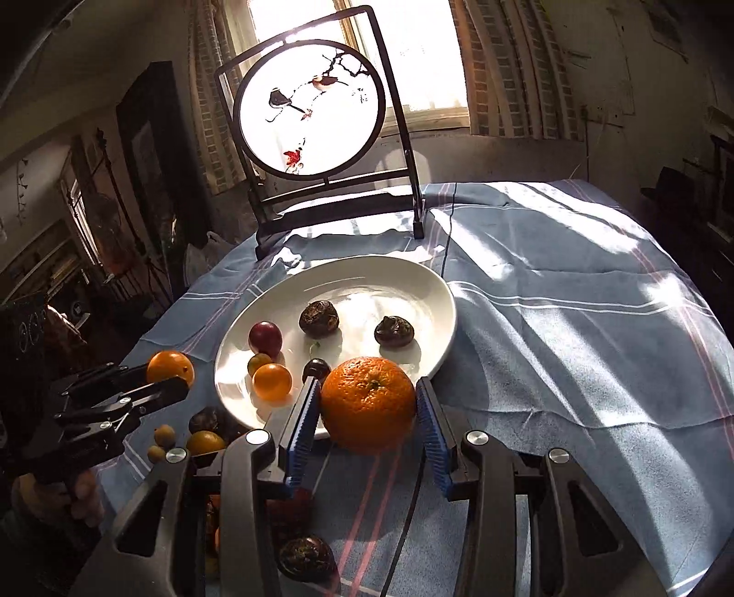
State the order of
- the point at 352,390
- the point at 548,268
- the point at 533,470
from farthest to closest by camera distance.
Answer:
the point at 548,268 > the point at 352,390 > the point at 533,470

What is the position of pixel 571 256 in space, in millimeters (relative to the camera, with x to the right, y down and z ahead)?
(289, -81, 323)

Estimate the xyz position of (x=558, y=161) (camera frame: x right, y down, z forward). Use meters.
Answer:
(0.733, -0.588, 0.799)

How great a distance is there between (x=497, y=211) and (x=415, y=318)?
350 millimetres

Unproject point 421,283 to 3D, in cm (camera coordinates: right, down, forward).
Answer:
(5.8, -3.2, 30.9)

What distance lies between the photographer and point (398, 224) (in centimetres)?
53.5

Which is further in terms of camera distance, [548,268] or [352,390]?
[548,268]

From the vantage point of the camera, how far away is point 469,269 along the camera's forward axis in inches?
13.97

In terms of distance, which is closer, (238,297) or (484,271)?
(484,271)

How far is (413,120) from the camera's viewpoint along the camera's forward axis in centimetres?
96.1

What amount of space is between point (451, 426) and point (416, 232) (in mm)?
427

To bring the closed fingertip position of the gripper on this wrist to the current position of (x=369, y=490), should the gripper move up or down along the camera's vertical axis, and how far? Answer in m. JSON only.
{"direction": "down", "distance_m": 0.088}

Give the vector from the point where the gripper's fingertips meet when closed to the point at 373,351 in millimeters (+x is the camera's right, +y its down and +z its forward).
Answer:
(3, 1, 142)

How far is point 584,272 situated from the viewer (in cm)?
29.1

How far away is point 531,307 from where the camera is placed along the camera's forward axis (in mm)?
274

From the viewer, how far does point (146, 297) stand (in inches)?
83.79

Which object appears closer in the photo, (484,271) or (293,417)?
(293,417)

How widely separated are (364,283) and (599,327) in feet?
0.931

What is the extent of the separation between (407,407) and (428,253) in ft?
1.095

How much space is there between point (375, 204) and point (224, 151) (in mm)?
1016

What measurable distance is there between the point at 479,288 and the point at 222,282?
0.470 m

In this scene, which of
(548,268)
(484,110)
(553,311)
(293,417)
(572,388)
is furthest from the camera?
(484,110)

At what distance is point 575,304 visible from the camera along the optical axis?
0.838 ft

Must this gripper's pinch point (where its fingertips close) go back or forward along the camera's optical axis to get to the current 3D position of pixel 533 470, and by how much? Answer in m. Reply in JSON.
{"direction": "back", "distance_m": 0.064}

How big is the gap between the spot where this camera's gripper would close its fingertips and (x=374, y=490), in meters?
0.097

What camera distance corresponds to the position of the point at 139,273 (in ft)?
6.176

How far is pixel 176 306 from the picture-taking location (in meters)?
0.475
